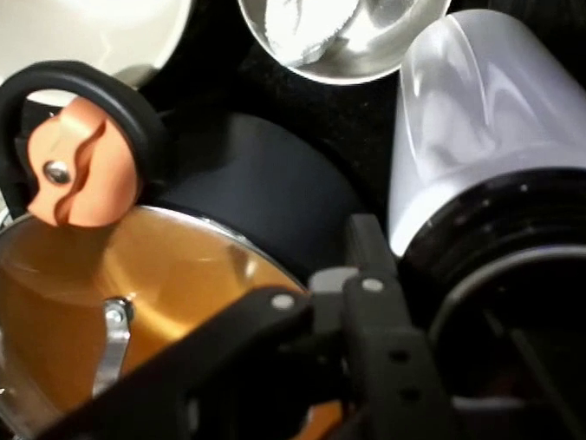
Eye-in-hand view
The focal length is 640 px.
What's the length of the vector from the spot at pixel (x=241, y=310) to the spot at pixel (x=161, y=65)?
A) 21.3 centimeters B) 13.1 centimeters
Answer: A
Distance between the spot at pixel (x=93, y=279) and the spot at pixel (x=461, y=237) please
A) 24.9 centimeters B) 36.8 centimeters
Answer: B
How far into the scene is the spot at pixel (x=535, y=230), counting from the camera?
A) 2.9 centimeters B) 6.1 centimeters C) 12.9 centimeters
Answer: C
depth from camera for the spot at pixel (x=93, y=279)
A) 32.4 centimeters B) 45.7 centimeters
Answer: B
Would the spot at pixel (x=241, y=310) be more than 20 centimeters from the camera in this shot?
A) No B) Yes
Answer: A
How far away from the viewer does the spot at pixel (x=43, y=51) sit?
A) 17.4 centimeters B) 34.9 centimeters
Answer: B
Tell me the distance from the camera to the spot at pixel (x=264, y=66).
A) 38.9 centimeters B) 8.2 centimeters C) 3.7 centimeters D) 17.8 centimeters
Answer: A
